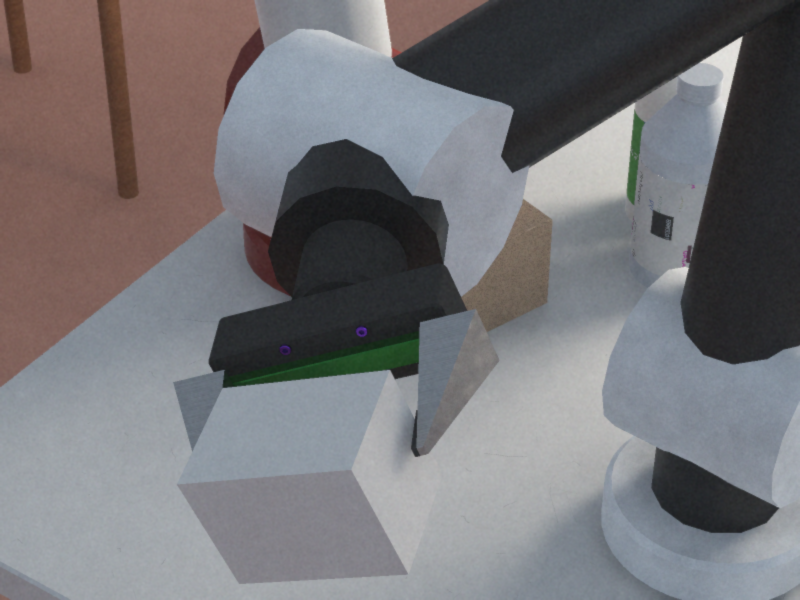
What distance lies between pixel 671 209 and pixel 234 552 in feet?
2.045

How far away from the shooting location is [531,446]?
1185 millimetres

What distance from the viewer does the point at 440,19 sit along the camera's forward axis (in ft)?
9.619

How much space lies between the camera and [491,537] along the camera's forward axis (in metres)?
1.122

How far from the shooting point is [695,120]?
48.67 inches

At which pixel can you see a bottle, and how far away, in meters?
(675,174), 1.247 meters

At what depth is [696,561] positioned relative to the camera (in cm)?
106.0

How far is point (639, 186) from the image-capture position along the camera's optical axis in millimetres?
1282

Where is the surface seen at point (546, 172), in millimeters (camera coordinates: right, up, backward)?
(112, 97, -1427)

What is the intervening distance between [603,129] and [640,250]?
198mm

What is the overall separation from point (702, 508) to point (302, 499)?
44.1 cm

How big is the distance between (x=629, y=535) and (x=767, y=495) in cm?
9.8

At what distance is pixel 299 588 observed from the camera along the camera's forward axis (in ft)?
3.573

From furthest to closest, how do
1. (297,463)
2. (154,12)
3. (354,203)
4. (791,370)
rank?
1. (154,12)
2. (791,370)
3. (354,203)
4. (297,463)

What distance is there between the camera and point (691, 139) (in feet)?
4.060

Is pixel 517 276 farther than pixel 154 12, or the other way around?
pixel 154 12

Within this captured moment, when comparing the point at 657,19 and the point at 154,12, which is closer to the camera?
the point at 657,19

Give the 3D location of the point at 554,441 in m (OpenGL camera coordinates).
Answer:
(0.098, -0.090, -1.189)
